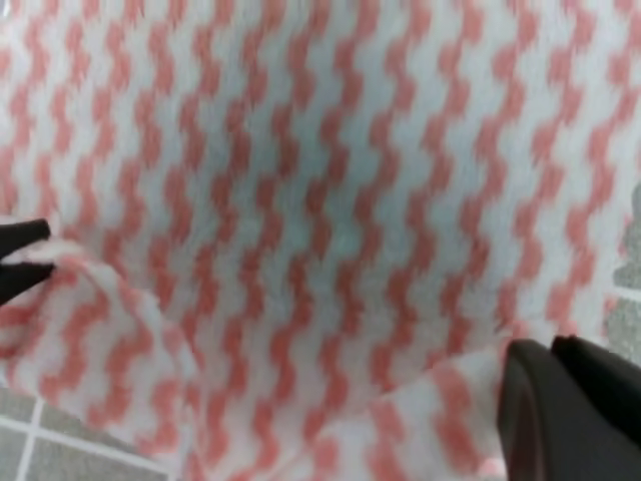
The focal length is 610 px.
**What's the depth to the point at [176, 36]? Use a full sentence.**
The distance between the camera and the point at [176, 36] comes out to 19.1 cm.

**What distance separates the point at [562, 105] from the towel @ [301, 200]? Use a full sentence.**
In the real scene, the point at [562, 105] and the towel @ [301, 200] are separated by 7.6 cm, point to point.

**What distance separates the towel @ [301, 200] from the camera? Use a full sentence.**
From the viewpoint of this photo, the towel @ [301, 200] is 17.7 cm away.

**what is distance of the point at [135, 295] to the camera
Use a full sentence.**
The range from the camera to the point at [135, 295] is 17.8 cm.

**Tell me if the point at [361, 68] is nearer to the camera than 11 cm. Write 1 for yes and 0 for no.**
0

